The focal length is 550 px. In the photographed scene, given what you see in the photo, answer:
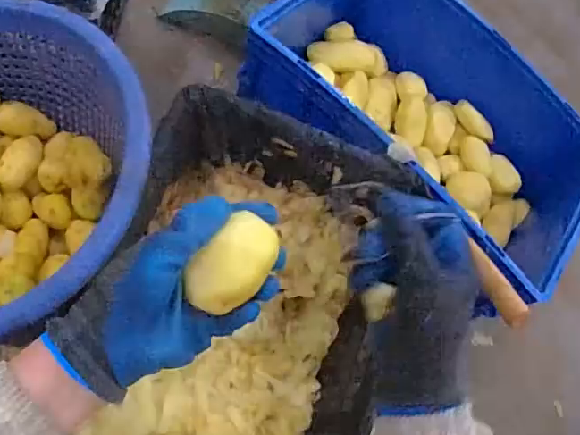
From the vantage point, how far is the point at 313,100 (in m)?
0.819

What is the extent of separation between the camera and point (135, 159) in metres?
0.563

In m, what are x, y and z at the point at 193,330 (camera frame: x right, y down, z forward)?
(-0.066, 0.077, 0.367)

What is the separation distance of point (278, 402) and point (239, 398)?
2.82 inches

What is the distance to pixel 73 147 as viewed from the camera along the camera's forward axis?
2.436ft

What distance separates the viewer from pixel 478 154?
42.13 inches

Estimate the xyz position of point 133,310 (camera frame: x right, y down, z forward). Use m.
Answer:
(-0.097, 0.057, 0.327)

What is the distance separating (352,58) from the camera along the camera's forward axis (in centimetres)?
108.6

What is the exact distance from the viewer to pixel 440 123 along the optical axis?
110.8 centimetres

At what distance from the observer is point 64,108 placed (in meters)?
0.775

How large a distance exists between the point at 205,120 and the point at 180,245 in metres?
0.417

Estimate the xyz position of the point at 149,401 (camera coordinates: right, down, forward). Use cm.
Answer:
(-16.5, 21.9, 61.2)

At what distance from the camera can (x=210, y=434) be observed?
625 mm

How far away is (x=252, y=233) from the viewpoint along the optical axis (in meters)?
0.364
